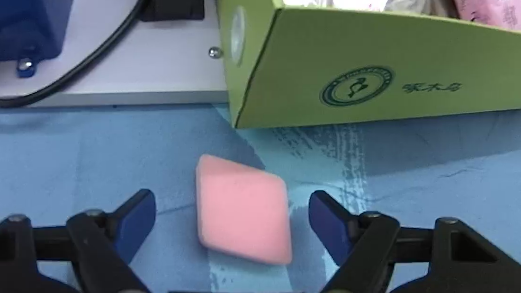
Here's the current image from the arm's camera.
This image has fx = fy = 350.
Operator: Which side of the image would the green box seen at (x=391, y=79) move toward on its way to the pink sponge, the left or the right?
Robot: left
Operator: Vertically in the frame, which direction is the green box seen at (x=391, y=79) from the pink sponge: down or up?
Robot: up
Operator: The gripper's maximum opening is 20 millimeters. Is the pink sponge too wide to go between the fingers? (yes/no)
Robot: yes
